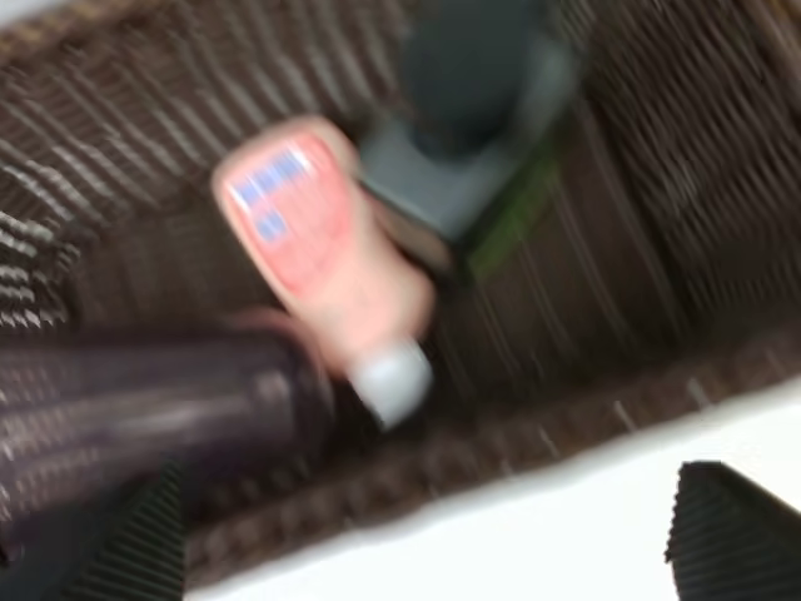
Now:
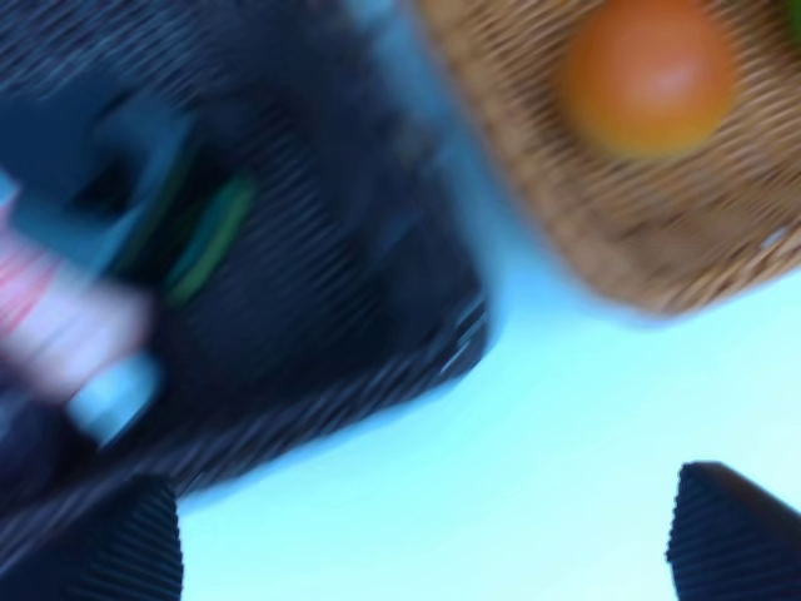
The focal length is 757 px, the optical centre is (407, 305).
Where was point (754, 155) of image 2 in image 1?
out of view
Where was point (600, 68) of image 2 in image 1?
out of view
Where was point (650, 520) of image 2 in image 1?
out of view
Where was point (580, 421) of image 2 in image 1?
out of view
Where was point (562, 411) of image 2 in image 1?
out of view
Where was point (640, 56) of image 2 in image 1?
out of view
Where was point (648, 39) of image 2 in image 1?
out of view
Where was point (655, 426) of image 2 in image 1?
out of view
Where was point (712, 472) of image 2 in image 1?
on the gripper
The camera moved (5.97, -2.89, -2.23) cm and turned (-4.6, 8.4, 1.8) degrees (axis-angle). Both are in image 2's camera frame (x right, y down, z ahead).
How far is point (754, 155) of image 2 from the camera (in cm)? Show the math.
In image 1: out of view, so can't triangulate
Depth by eye ≈ 31.3 cm
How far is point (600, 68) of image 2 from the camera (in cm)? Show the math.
In image 1: out of view, so can't triangulate
Depth by eye ≈ 27.5 cm
